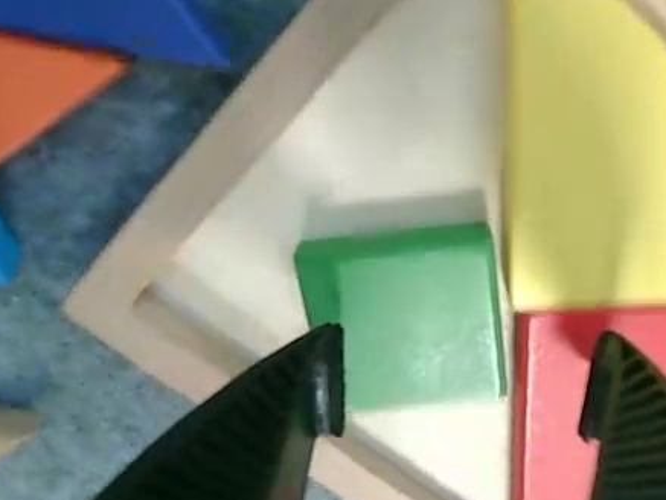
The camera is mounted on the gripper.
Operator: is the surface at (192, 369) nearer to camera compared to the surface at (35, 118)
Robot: No
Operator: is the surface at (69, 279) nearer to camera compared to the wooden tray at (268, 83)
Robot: No
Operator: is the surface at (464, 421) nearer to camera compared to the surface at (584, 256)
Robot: No
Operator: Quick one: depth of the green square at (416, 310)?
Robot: 12.3 cm
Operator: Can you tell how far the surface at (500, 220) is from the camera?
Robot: 12.2 cm
